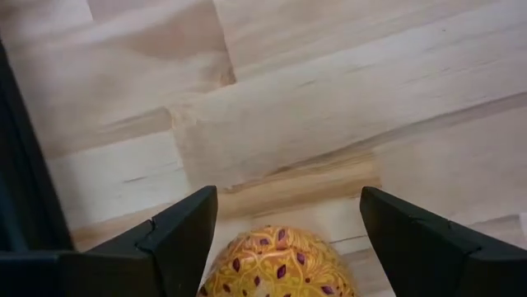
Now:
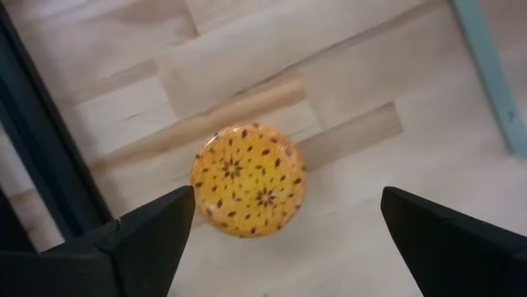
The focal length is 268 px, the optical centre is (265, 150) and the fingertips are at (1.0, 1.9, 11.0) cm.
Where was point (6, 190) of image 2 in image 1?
out of view
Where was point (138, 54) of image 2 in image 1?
[149, 99]
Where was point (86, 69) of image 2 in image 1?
[81, 110]
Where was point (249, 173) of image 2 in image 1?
out of view
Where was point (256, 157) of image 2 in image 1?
out of view
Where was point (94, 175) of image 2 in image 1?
[78, 245]
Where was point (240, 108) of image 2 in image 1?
[280, 191]
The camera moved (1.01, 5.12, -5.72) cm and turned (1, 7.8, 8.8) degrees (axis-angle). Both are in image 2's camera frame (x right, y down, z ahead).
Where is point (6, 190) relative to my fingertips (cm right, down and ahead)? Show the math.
Same point in image 1: out of view, so can't triangulate
Depth ≈ 16.3 cm
Right of the camera ≈ -16.0 cm
Down from the camera ≈ 2.4 cm
Offset = (right, down, depth) - fingertips = (-16.0, 2.4, 16.3) - (1.0, 1.9, 11.0) = (-17.0, 0.5, 5.3) cm
Is that point where the fingertips would close? no
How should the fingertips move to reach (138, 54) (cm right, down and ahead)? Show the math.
Same point in image 1: (149, 99)
Lens distortion: small
Without the rotation = (149, 99) rotated by (-1, -7.8, -8.8) degrees = (96, 123)
Parallax in y = 123 - 54 = 69 px
Pixels from centre = 123 - 150 = -27 px
Depth = (focal length * move down - pixels from centre * move ahead) / parallax = (268 * 5.12 - (-27) * (-5.72)) / 69 = (1372.16 - 154.44) / 69 = 1217.72 / 69 = 17.6 cm
Right of the camera = (x - centre x) * depth / focal length = (138 - 265) * 17.6 / 268 = -8.3 cm
Down from the camera = (y - centre y) * depth / focal length = (54 - 150) * 17.6 / 268 = -6.3 cm
Offset = (right, down, depth) - fingertips = (-8.3, -6.3, 17.6) - (1.0, 1.9, 11.0) = (-9.3, -8.2, 6.6) cm
Is that point where the fingertips would close? no
